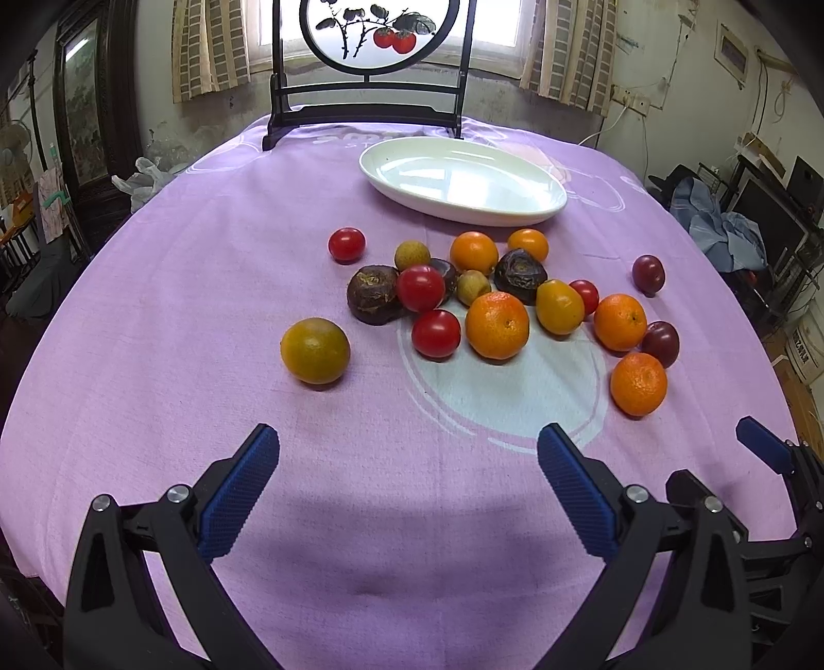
the yellow-green fruit at (413, 252) depth from viewpoint (centimetres)	21
width of the red tomato at (436, 331) (centimetres)	3
distance the red tomato at (436, 331) to the yellow-green fruit at (413, 252) (centimetres)	6
distance camera to the red tomato at (436, 331) (centimetres)	19
the white oval plate z-depth (centimetres)	37
